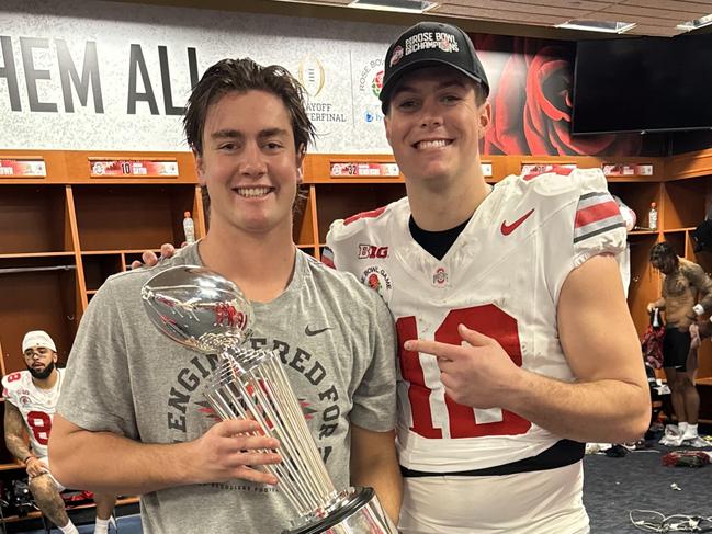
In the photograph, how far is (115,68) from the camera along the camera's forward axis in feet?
15.1

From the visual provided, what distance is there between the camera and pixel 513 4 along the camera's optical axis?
4.92m

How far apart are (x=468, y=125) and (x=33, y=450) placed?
3.98 meters

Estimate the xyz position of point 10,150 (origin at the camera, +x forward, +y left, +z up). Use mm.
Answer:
(3990, 2394, 806)

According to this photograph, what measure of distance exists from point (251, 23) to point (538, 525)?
4.84 metres

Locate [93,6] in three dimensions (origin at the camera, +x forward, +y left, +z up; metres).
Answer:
(4.51, 2.05, 2.05)

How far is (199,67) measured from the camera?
16.0ft

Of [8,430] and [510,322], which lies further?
[8,430]

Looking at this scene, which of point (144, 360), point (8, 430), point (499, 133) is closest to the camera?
point (144, 360)

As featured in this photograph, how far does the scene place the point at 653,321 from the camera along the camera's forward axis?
18.2 ft

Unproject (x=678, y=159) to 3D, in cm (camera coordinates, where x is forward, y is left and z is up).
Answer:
(630, -353, 118)

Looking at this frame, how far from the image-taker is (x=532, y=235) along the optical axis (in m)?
1.24

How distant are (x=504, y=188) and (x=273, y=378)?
0.75m

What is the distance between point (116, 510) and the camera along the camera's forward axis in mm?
4309

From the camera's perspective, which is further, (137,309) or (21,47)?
(21,47)

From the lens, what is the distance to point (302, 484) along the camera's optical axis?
2.98 ft

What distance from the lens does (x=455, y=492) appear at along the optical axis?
1.24m

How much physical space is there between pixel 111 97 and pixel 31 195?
0.99 metres

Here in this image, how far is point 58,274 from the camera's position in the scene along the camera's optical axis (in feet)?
14.9

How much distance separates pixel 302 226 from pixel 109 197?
1.57 meters

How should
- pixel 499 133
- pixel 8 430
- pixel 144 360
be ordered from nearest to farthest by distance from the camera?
pixel 144 360 < pixel 8 430 < pixel 499 133

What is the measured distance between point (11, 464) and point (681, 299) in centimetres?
585
